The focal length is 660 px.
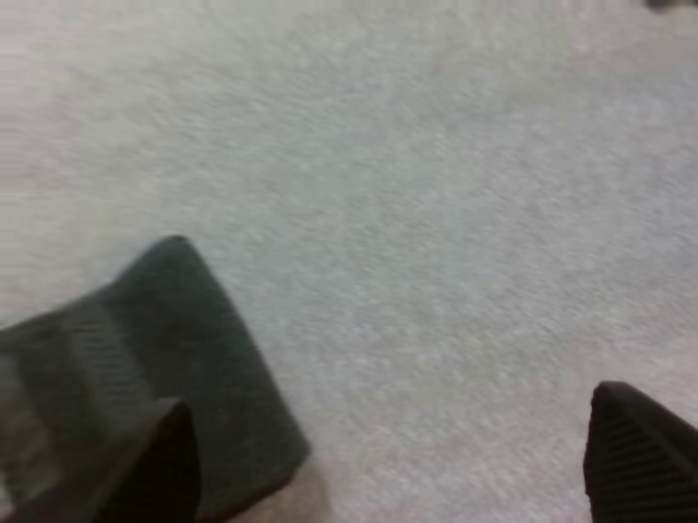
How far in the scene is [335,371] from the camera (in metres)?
0.405

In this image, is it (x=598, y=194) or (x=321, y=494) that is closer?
(x=321, y=494)

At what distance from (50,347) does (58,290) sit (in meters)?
0.042

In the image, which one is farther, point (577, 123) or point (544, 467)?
point (577, 123)

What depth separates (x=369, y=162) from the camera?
45.7 cm

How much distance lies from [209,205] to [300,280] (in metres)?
0.081

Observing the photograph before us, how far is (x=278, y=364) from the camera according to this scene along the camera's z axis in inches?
15.94

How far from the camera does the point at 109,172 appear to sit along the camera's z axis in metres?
0.446

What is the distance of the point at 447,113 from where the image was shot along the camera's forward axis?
0.473 metres

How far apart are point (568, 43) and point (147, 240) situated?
0.336m

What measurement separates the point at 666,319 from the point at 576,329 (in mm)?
59

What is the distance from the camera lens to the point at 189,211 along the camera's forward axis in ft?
1.438

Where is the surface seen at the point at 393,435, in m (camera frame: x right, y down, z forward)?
(0.018, 0.096, 0.393)

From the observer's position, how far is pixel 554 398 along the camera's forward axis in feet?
1.328

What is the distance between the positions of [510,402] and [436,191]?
5.83 inches

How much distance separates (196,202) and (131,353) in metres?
0.111

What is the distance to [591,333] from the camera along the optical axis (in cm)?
42.0

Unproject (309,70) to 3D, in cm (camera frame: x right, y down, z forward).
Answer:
(-3.8, -14.7, 48.1)

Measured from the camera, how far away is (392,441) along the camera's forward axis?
1.284 feet

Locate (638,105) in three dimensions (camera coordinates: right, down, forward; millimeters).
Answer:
(199, -122, 483)
